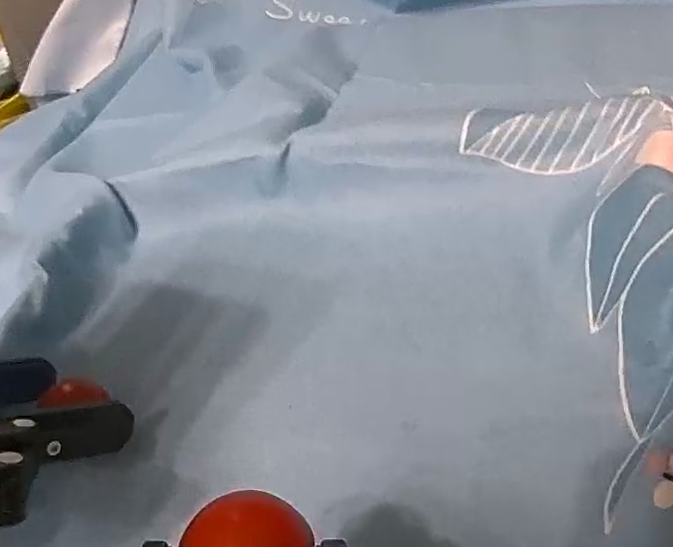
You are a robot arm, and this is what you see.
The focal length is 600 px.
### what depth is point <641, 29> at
Roughly 36.4 cm.

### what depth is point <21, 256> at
Roughly 27.5 cm.

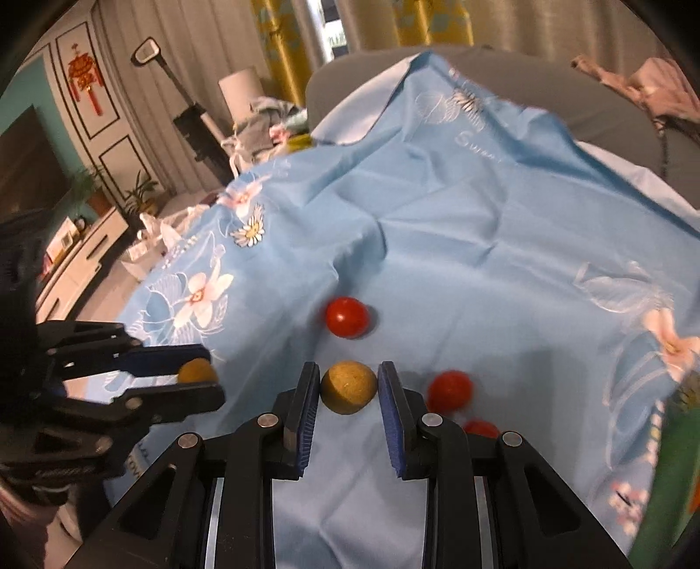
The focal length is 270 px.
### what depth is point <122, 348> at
Roughly 11.5 cm.

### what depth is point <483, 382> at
Roughly 16.0 cm.

